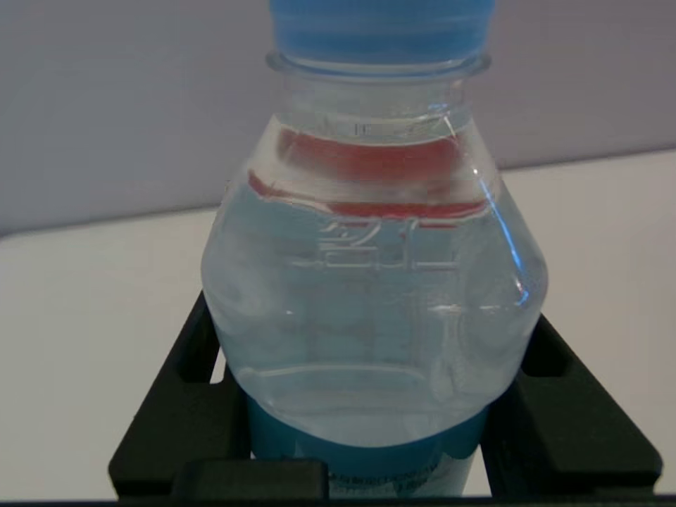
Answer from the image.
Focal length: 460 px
Operator: Depth reading at the point at x=82, y=274? Report lengths in millimeters. A rough figure will do.
Robot: 354
Operator: What depth would a depth sensor at the camera report for the point at x=641, y=155? Report lengths in millimeters. A rough figure will do.
Robot: 488
Operator: Distance of the point at x=588, y=128 from the lens? Report lengths in millimeters. A rough figure will do.
Robot: 453
Operator: Give me the depth of the point at x=660, y=224. Report lengths in millimeters. A rough figure will do.
Robot: 395
Operator: Would the point at x=558, y=192 be more than 310 mm from the camera in this shot?
Robot: yes
Operator: Where along the depth axis is the point at x=232, y=161, counting from the camera? Report lengths in millimeters. A rough figure will do.
Robot: 399
